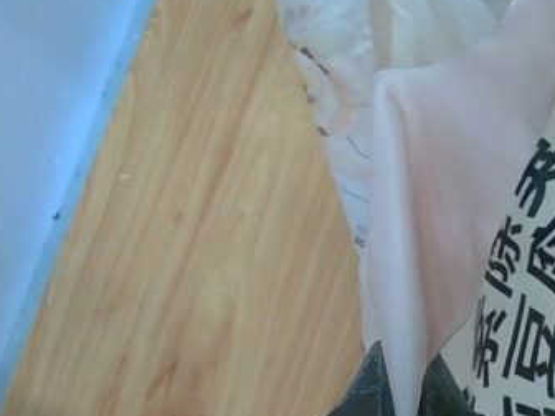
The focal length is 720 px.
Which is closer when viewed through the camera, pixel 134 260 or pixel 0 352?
pixel 134 260

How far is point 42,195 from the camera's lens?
59.2 centimetres

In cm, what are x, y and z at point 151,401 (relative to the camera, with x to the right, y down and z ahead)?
(-8.2, 12.9, 48.7)

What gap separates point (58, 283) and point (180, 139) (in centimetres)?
14.2

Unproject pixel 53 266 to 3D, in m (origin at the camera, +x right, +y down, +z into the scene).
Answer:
(-0.164, 0.045, 0.571)

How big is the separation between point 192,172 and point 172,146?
30 mm

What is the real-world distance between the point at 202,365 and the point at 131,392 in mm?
60

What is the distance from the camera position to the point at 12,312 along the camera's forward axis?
588 mm

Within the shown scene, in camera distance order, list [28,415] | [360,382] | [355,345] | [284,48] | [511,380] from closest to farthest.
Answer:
1. [360,382]
2. [511,380]
3. [355,345]
4. [284,48]
5. [28,415]

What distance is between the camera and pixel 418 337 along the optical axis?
0.11 meters

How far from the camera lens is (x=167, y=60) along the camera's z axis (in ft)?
1.85

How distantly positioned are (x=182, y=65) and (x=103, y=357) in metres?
0.22

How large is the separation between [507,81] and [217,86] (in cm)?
41.3

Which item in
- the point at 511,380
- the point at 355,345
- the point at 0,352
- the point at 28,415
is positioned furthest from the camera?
the point at 0,352

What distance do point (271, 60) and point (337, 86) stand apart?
29.4cm

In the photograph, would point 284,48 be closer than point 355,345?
No

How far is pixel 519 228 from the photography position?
196 millimetres

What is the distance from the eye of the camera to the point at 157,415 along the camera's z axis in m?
0.48

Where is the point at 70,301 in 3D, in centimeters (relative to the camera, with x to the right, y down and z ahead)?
(-14.7, 6.9, 55.1)

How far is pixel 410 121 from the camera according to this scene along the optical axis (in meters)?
0.12

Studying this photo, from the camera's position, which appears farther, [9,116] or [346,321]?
[9,116]

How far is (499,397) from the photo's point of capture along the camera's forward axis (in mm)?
189

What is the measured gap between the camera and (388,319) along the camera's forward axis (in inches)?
4.44
